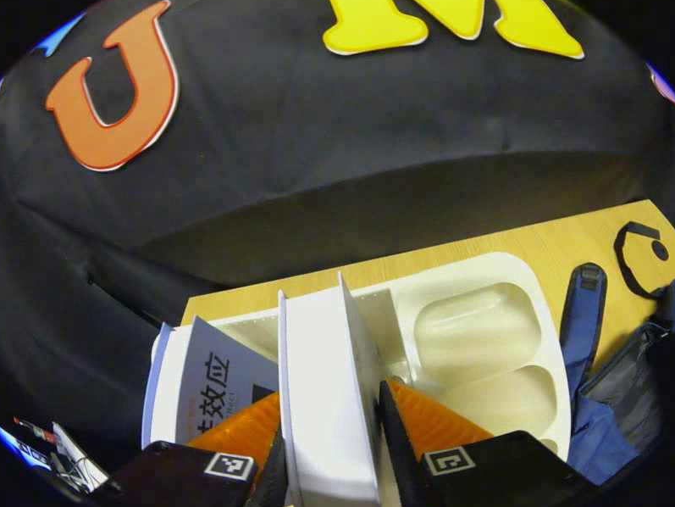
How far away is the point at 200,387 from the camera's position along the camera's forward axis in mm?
113

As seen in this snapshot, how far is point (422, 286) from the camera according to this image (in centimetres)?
17.6

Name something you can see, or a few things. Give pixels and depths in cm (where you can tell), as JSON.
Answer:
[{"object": "bench", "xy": [556, 241], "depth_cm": 34.5}, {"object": "white bookshelf", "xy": [480, 335]}, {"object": "white book", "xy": [328, 419], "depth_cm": 9.1}]

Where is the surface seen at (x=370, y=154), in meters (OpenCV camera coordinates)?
(0.039, -0.134, 0.299)

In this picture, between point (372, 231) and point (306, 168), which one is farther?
point (372, 231)

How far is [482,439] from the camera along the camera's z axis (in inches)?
2.49

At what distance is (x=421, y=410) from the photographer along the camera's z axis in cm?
9.7

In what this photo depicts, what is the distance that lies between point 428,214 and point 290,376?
0.32 m

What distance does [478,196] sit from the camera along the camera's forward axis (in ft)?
1.09

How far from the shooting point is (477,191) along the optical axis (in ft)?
1.07

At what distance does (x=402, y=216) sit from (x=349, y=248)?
4.15 inches

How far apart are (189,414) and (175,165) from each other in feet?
1.13

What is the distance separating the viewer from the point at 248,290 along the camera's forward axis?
0.48m

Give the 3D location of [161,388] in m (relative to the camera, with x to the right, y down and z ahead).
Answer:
(-0.097, 0.081, 0.105)

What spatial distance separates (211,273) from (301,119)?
35.8 centimetres

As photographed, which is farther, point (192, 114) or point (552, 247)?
point (552, 247)

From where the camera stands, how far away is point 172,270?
0.48 meters

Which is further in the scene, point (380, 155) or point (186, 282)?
point (186, 282)
